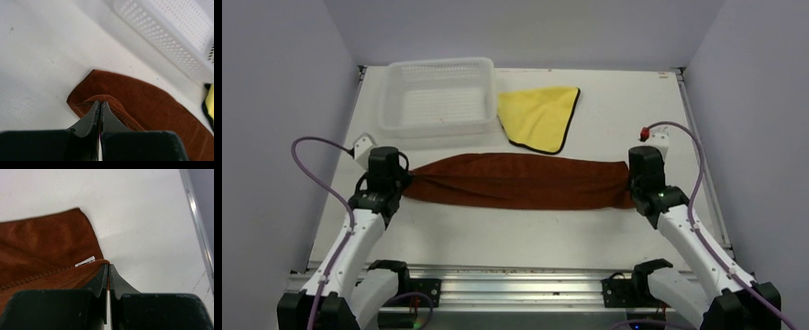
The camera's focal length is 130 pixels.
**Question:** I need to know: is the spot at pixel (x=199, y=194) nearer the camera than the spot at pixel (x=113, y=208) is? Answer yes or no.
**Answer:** No.

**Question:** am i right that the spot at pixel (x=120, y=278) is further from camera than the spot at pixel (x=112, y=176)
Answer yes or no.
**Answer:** No.

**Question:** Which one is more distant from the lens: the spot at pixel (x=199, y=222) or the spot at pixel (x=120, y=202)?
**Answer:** spot at pixel (x=199, y=222)

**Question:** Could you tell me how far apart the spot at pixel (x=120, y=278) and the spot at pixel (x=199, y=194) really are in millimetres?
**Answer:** 334

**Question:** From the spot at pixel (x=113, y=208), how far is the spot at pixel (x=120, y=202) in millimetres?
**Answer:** 20

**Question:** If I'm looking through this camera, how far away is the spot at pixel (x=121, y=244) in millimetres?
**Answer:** 257

